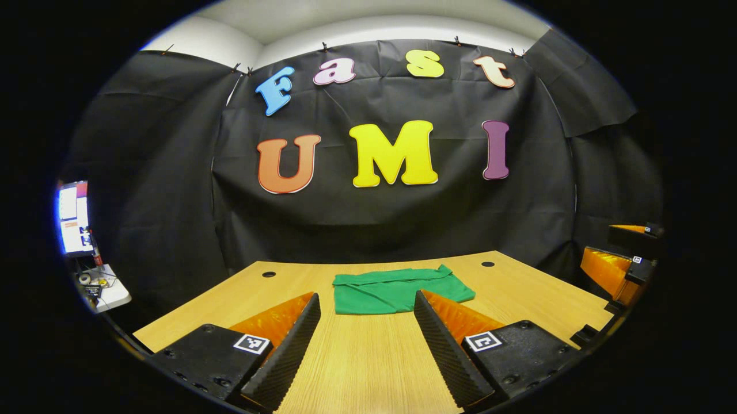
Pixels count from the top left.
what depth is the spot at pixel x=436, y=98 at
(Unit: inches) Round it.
25 in
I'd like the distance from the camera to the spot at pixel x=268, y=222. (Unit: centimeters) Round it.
73 cm
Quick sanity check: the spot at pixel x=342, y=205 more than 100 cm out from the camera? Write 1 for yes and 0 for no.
0
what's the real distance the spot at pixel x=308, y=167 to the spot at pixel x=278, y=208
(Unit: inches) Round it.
9 in
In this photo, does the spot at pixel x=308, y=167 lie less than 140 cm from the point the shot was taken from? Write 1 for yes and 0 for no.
1
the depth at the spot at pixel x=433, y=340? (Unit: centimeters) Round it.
8 cm
